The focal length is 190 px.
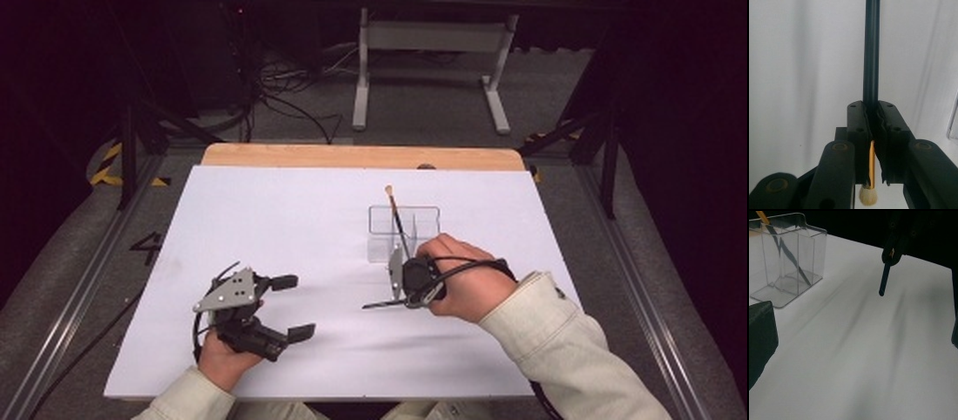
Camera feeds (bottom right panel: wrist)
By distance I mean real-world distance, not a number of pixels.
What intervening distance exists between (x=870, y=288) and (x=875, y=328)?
0.111 metres

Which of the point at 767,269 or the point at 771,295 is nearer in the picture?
the point at 767,269

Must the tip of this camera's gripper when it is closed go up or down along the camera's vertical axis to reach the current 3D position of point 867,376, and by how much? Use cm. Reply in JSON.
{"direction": "down", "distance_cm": 7.0}

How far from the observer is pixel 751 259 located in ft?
0.782

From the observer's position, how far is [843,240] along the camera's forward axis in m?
0.570

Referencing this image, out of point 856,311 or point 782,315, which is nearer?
point 782,315

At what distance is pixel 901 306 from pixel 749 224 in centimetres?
25.1

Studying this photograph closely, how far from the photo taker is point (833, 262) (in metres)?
0.429

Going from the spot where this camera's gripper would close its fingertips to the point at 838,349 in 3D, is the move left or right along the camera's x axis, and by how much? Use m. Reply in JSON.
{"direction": "left", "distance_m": 0.022}

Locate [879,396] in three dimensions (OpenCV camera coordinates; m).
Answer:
(0.025, 0.079, 0.185)

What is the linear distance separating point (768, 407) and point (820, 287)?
21.2cm

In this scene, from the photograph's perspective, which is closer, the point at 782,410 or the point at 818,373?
the point at 782,410

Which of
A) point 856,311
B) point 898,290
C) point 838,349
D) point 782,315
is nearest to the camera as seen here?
point 838,349

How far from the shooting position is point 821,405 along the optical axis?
0.168m

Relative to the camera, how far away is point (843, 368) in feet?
0.668

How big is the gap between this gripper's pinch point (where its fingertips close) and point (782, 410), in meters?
0.119

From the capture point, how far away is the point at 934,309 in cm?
33.3

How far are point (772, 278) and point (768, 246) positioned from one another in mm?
43

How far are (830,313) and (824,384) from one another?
11.7cm

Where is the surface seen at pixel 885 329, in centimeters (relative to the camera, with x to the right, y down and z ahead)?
(4.5, 1.9, 26.8)

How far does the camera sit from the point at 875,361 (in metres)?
0.219

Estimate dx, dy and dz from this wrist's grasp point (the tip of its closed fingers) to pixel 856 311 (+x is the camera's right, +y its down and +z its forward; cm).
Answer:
(0.1, -0.1, 18.4)

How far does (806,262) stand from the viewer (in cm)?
28.4

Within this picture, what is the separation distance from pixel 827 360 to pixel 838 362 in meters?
0.012

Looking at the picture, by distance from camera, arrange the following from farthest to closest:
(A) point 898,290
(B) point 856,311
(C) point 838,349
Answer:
1. (A) point 898,290
2. (B) point 856,311
3. (C) point 838,349

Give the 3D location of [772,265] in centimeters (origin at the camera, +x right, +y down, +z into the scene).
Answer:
(-10.4, -6.4, 23.9)

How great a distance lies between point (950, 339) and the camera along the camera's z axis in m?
0.272
